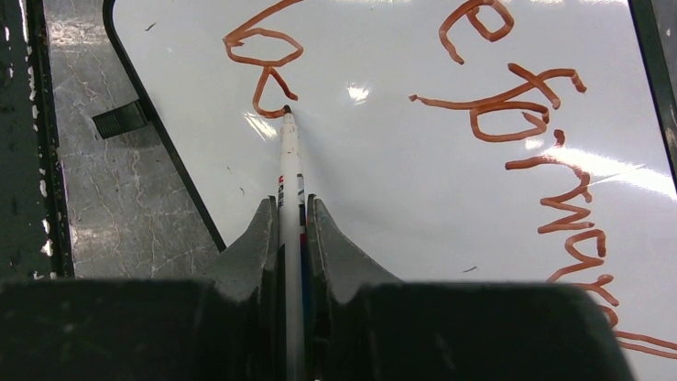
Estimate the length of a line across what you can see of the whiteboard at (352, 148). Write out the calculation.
Real size ≈ 21.1 cm
Edge pixels: (175, 148), (664, 148)
Apparent size = 664 - 175 = 489 px
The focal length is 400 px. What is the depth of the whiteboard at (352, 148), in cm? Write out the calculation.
Depth = focal length · real size / apparent size = 400 · 21.1 / 489 = 17.3 cm
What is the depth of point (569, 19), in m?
0.14
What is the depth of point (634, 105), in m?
0.14
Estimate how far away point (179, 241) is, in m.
0.24
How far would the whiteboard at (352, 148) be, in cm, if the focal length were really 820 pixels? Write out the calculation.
Depth = focal length · real size / apparent size = 820 · 21.1 / 489 = 35.4 cm
